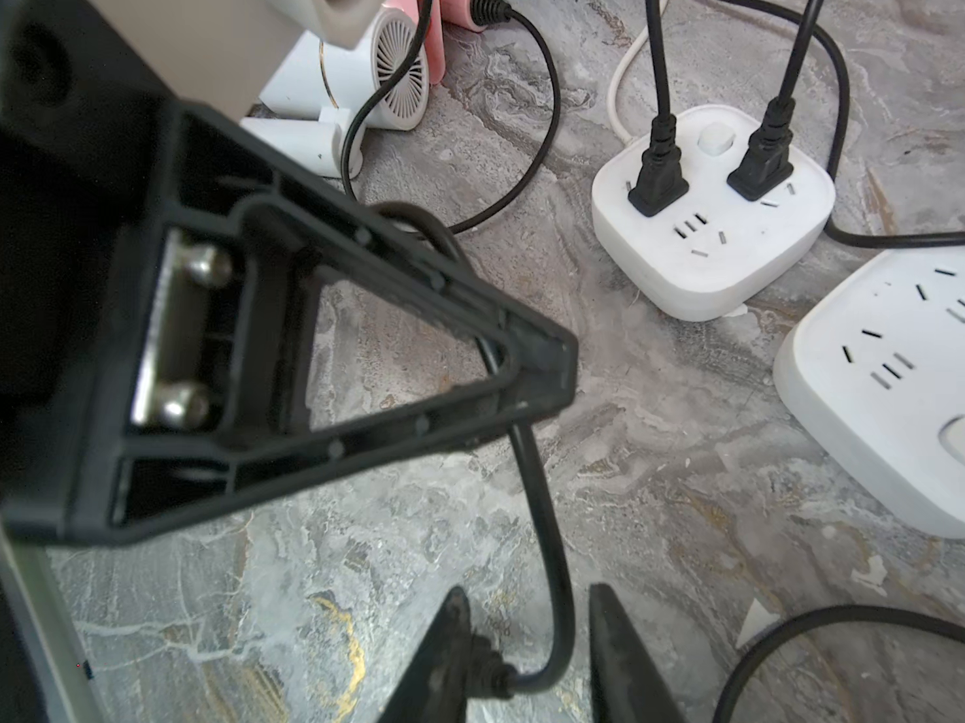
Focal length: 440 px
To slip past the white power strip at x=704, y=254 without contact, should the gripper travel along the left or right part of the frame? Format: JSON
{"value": "left"}
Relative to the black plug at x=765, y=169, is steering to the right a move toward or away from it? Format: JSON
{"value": "toward"}
